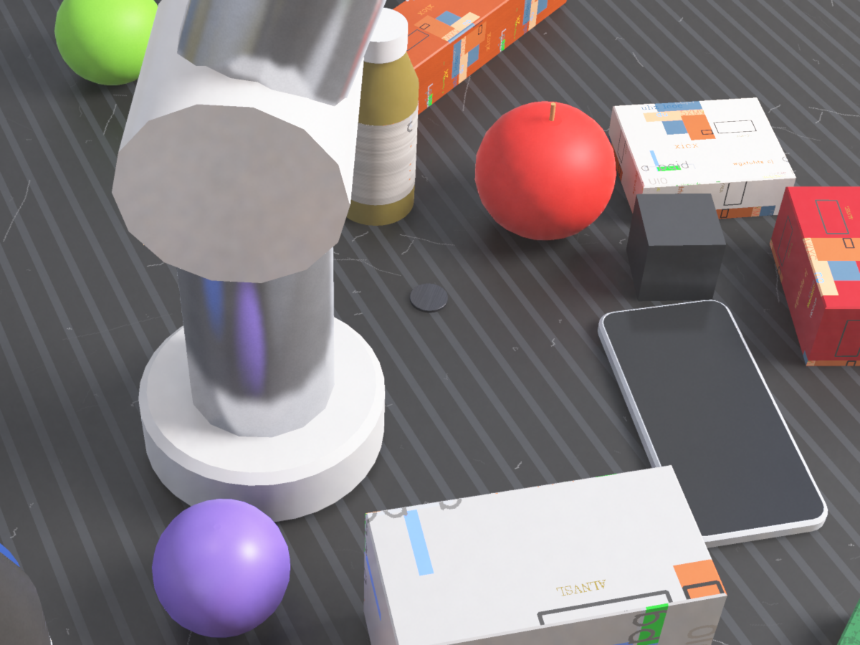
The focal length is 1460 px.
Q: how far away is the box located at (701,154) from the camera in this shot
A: 809 mm.
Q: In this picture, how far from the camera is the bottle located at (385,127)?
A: 752 mm.
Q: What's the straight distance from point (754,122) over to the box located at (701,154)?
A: 46 mm.
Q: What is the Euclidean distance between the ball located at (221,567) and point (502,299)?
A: 247 mm.
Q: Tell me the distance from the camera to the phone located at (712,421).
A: 700 mm.
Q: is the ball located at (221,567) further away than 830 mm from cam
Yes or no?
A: No.
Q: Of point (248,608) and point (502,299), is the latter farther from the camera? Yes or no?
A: Yes.
